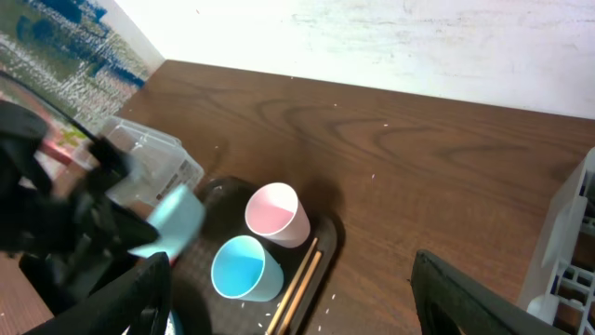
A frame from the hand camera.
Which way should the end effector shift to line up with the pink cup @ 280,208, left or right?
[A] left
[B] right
[A] left
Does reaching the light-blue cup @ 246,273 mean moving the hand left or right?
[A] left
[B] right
[A] left
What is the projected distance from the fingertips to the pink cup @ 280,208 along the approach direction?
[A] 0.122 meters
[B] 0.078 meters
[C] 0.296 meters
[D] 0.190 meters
[C] 0.296 meters
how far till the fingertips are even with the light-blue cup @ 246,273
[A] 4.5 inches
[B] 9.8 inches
[B] 9.8 inches
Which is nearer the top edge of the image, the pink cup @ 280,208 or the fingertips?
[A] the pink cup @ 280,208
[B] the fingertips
[A] the pink cup @ 280,208
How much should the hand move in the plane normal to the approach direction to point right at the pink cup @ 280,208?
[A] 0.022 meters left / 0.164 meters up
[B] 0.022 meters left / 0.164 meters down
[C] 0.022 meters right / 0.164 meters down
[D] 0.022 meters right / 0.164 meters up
[B] 0.022 meters left / 0.164 meters down
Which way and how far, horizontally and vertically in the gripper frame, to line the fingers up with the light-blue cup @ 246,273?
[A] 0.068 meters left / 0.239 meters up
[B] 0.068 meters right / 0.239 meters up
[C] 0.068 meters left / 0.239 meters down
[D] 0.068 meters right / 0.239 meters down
[C] 0.068 meters left / 0.239 meters down
